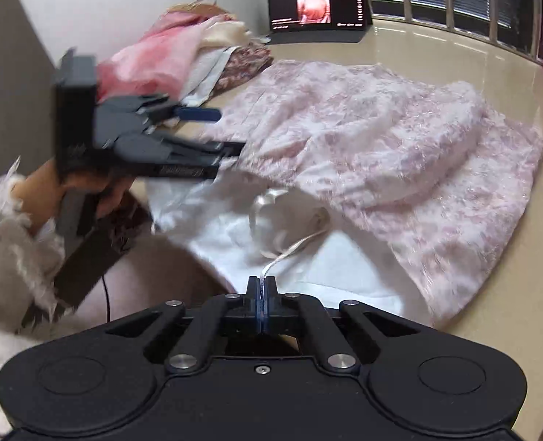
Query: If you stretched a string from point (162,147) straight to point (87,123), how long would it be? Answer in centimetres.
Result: 6.6
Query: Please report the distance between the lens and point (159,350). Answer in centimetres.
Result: 6.4
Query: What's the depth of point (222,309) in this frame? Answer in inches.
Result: 3.4
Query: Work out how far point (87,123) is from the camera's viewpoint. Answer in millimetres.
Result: 150
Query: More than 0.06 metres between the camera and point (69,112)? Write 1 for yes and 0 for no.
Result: 1
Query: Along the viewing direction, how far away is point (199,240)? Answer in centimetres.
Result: 23.9
